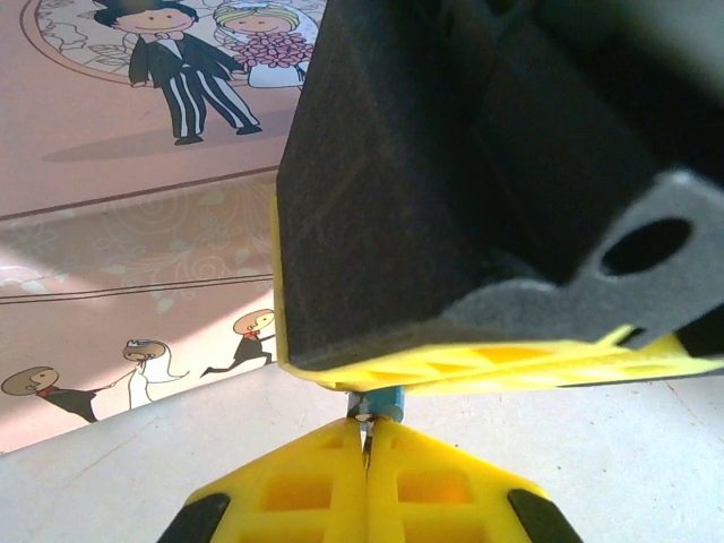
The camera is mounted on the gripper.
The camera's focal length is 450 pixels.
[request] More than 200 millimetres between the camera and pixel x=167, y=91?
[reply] no
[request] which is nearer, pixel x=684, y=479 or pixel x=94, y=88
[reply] pixel x=94, y=88
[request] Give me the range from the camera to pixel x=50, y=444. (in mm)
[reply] 137 millimetres
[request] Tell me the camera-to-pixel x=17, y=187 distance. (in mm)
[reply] 90 millimetres
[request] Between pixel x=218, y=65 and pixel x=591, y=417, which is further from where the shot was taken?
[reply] pixel x=591, y=417
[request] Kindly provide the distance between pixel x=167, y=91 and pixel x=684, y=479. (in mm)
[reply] 203 millimetres
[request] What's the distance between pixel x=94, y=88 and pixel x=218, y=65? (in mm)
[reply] 35 millimetres
